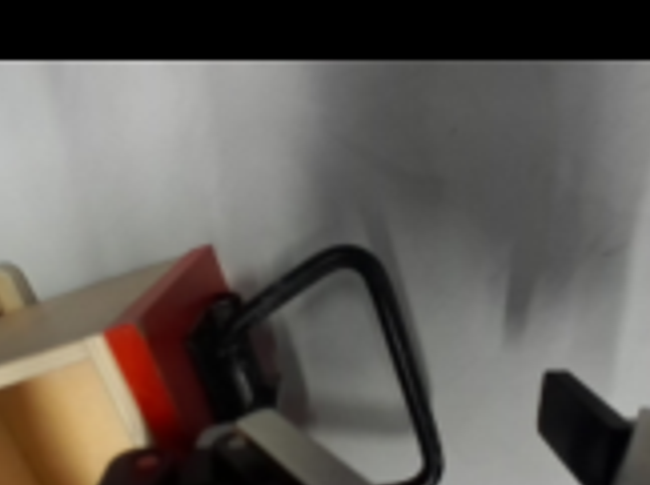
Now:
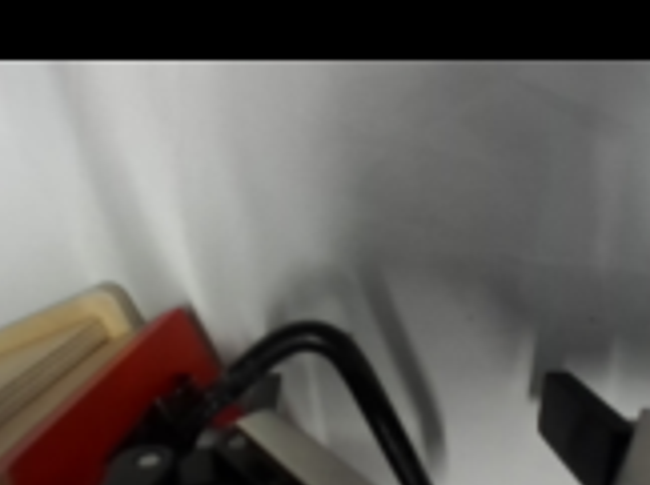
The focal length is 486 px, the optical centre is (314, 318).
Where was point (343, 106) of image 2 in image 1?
[198, 137]
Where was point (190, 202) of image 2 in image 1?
[74, 200]
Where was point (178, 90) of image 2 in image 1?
[67, 109]
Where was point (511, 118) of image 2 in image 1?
[322, 161]
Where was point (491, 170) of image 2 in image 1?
[309, 198]
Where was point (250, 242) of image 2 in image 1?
[123, 238]
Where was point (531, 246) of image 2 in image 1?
hidden
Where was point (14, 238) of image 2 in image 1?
out of view
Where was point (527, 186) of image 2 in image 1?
[335, 213]
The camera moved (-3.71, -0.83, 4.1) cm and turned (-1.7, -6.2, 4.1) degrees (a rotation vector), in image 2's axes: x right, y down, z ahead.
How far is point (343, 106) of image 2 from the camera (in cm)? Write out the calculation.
Match in image 1: (198, 137)
Lens distortion: small
Corrected for the turn = (198, 137) rotated by (1.7, 6.2, -4.1) degrees = (238, 131)
Disparity in x = 238 - 343 = -105 px
Pixels from centre = 238 - 314 = -76 px
Depth = (focal length · move right - pixels from centre · move ahead) / disparity = (486 · (-3.71) - (-76) · 4.1) / (-105) = (-1803.06 - (-311.6)) / (-105) = -1491.46 / (-105) = 14.2 cm
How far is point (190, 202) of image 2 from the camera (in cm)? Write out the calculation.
Match in image 1: (74, 200)
Lens distortion: small
Corrected for the turn = (74, 200) rotated by (1.7, 6.2, -4.1) degrees = (127, 205)
Disparity in x = 127 - 190 = -63 px
Pixels from centre = 127 - 314 = -187 px
Depth = (focal length · move right - pixels from centre · move ahead) / disparity = (486 · (-3.71) - (-187) · 4.1) / (-63) = (-1803.06 - (-766.7)) / (-63) = -1036.36 / (-63) = 16.5 cm
